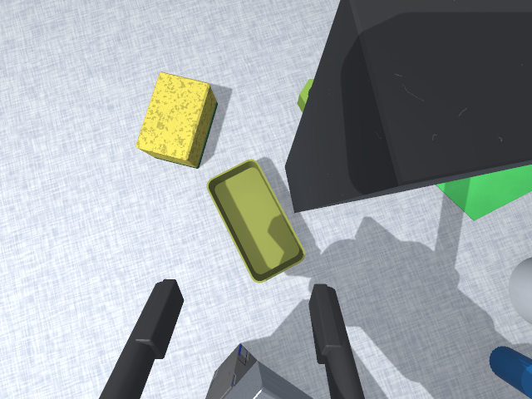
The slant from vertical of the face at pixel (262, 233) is 90°.
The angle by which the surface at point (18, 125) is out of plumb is 90°.
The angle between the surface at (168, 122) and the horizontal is 0°.
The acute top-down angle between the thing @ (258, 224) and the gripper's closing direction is 61°.
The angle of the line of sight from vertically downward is 6°.
